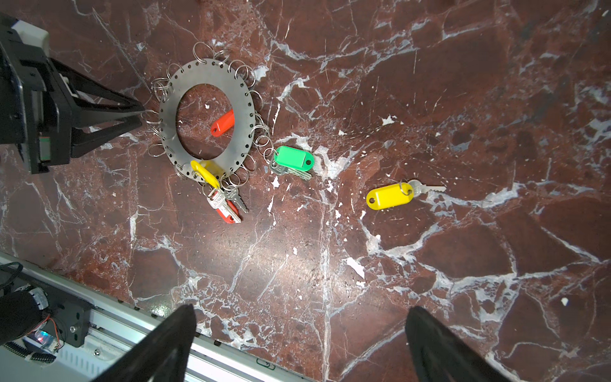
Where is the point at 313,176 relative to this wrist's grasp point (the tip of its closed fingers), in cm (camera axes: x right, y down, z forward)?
(2.0, -6.8, 16.0)

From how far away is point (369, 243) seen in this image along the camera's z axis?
24.7 cm

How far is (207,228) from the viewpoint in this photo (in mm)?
288

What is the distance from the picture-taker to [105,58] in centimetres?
29.8

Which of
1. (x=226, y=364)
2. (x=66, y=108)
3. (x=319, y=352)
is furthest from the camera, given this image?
(x=226, y=364)

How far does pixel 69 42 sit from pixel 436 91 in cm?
48.9

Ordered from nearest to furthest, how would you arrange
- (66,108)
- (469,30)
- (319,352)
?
(66,108) < (469,30) < (319,352)

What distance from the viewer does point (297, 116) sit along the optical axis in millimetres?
252

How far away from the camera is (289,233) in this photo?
0.870 ft

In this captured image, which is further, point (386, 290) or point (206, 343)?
point (206, 343)

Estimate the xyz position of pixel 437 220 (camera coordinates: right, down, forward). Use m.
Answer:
(0.150, 0.028, 0.231)

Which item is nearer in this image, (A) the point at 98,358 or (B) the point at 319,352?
(B) the point at 319,352

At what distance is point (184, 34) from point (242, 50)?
83mm

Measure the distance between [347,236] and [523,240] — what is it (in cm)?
17.2

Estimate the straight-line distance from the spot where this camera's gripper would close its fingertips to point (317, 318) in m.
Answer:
0.20

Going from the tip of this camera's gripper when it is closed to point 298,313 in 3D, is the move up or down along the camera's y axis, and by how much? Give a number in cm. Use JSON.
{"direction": "down", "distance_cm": 9.2}

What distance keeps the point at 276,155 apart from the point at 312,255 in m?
0.12

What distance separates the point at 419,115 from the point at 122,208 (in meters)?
0.40

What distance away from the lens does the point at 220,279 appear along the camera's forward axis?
29.0cm

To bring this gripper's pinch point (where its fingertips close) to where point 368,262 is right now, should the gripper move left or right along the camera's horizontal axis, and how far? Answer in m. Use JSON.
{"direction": "right", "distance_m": 0.084}

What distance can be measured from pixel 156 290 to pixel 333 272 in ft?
0.85

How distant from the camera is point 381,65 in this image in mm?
229

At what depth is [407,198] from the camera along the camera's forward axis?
0.23 metres

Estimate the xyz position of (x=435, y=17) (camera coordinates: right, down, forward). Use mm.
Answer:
(139, -165, 216)

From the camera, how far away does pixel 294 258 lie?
267 millimetres

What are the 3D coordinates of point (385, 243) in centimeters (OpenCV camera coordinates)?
(9.9, 5.4, 24.3)

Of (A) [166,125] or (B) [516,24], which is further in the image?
(A) [166,125]
